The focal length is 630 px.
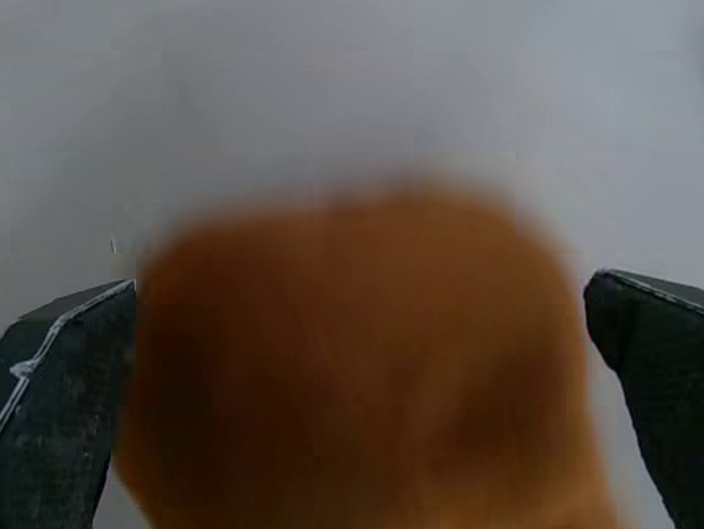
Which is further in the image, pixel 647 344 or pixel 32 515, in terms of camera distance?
pixel 647 344

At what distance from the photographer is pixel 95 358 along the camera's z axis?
0.268 feet

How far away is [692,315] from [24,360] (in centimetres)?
7.9

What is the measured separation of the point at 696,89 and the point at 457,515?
157 millimetres

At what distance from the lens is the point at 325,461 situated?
0.089 metres

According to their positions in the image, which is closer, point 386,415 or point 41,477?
point 41,477

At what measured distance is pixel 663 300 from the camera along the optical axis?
8.6 cm

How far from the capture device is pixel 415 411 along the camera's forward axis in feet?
0.312

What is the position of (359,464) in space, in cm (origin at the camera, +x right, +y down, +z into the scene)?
(0.1, 2.8, 9.0)

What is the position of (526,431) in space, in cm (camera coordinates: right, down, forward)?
(2.7, 2.6, 9.9)

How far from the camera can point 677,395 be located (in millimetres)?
83

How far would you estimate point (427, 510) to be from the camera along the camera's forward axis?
0.301ft

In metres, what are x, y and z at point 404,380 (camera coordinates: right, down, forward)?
(0.008, 0.017, 0.096)

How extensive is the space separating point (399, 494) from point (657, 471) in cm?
3.5

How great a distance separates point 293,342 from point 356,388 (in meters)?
0.011

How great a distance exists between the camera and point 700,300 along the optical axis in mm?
83

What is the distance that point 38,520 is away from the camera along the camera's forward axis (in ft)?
0.214

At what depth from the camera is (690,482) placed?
0.081 meters

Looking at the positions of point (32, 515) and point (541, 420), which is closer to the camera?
point (32, 515)

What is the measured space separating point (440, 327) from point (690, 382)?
3.5 cm

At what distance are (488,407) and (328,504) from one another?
2.8 centimetres
